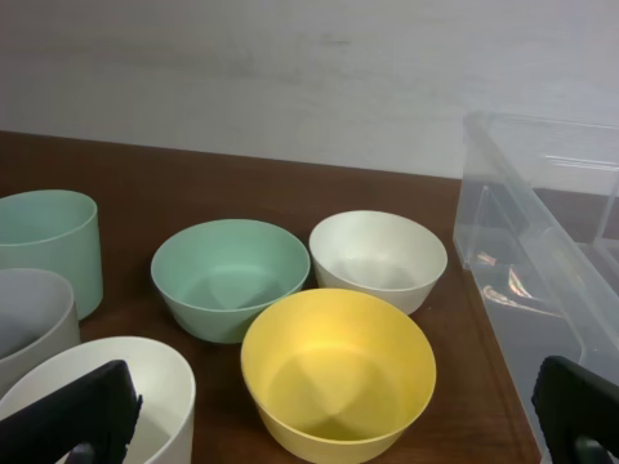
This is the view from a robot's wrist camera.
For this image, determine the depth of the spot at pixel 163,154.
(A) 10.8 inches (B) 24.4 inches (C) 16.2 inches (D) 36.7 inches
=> B
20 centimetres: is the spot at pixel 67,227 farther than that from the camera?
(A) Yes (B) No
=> A
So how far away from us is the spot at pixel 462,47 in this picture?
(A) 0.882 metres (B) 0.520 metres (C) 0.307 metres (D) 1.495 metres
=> B
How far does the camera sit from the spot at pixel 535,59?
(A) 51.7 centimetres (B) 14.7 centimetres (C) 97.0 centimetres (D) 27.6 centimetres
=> A
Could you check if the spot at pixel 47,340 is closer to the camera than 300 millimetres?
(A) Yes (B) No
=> A
